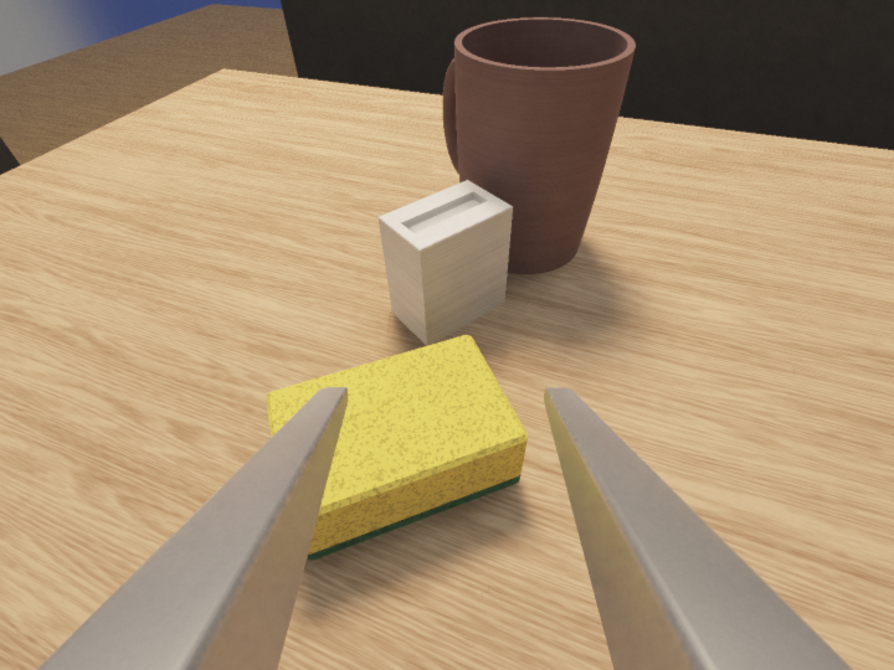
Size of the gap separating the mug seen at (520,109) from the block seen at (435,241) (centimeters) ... 1.0
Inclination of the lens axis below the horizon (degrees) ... 46
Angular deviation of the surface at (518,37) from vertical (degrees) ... 0
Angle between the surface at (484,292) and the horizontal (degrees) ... 90
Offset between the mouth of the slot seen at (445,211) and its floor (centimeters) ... 0.5
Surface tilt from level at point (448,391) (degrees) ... 0
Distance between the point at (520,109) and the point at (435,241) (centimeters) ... 8.2
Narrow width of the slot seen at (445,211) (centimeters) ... 1.3
